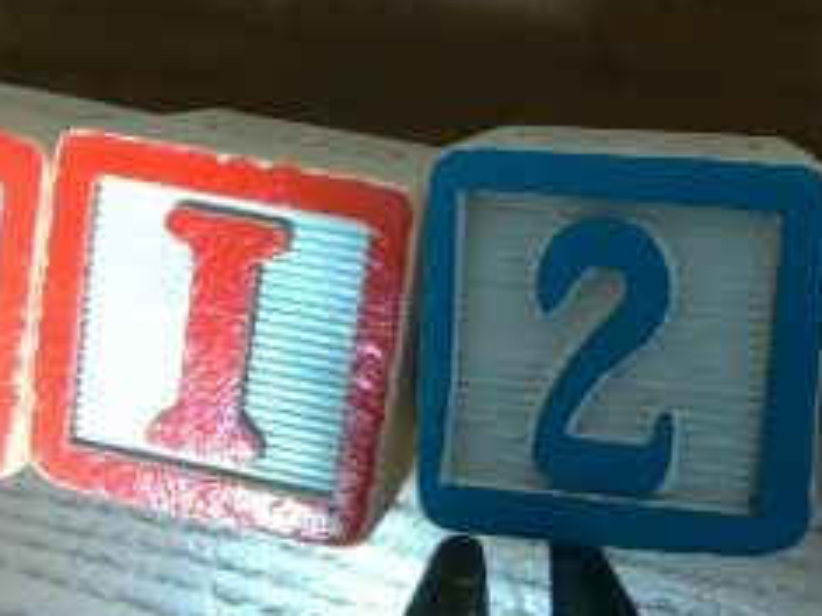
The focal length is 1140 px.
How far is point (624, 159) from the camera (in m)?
0.081
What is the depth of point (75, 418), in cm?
9.0
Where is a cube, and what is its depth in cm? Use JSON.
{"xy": [236, 218], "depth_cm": 8.6}
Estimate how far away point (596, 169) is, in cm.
8.2
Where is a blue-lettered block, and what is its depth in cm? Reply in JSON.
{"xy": [624, 309], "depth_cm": 8.2}
